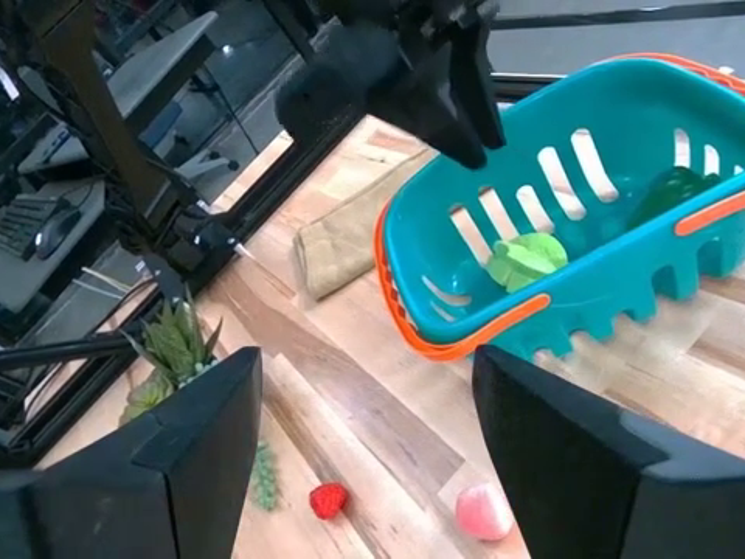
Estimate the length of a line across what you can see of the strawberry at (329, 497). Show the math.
True size ~ 2.7 cm
Opposite edges: (315, 512), (342, 484)
Size in pixels = sqrt((342 - 315)**2 + (512 - 484)**2) = 39 px
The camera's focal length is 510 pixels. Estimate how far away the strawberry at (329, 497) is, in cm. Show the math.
Depth = focal length * true size / size in pixels = 510 * 2.7 / 39 = 35.3 cm
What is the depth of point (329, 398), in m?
0.436
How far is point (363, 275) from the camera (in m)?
0.507
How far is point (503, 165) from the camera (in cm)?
38.4
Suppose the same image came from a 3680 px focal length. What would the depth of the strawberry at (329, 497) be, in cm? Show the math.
Depth = focal length * true size / size in pixels = 3680 * 2.7 / 39 = 254.8 cm
